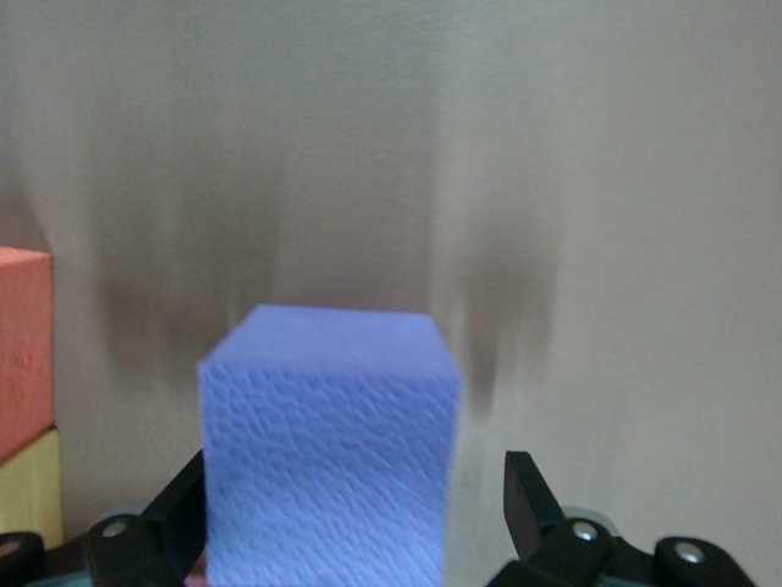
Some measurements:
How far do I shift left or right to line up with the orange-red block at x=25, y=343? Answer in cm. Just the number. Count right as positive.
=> -11
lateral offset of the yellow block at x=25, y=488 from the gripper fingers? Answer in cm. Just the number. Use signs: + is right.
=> -11
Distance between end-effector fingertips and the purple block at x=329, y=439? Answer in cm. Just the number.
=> 6
